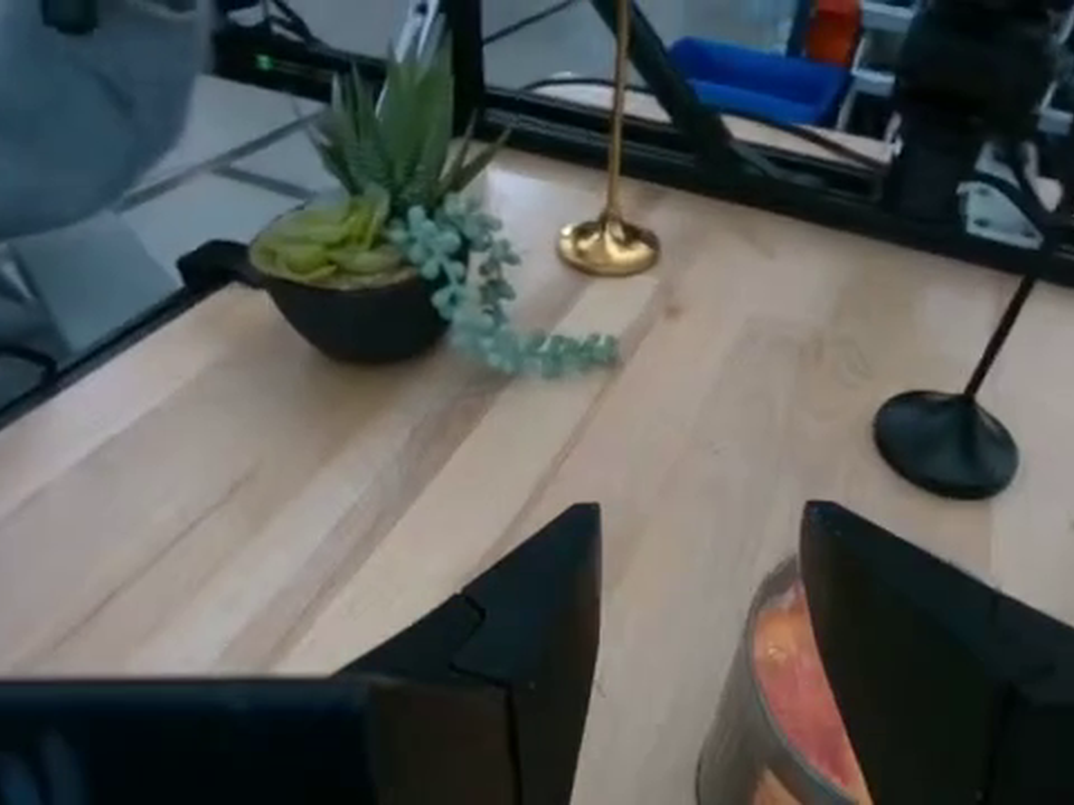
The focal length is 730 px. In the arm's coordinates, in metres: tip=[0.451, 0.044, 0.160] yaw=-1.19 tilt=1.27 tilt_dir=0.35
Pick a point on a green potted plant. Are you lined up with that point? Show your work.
Green potted plant: at (385, 260)
Where the gripper would land, going straight down: below the image
Gap right in the image: about -0.114 m
Gap up in the image: about 0.226 m
Image right, in the arm's axes = (cos(yaw), sin(yaw)) = (cos(-1.19), sin(-1.19)) = (0.372, -0.928)
Image up, in the arm's axes = (-sin(yaw), cos(yaw)) = (0.928, 0.372)
Move = gap right * image right + gap up * image up = -0.114 * (0.372, -0.928) + 0.226 * (0.928, 0.372) = (0.167, 0.190) m
Target = tip + move = (0.451, 0.044) + (0.167, 0.190) = (0.618, 0.234) m
Length of the move = sqrt(0.167^2 + 0.190^2) = 0.253 m
Lined up (within 0.02 m)? 0.253 >= 0.02, so no
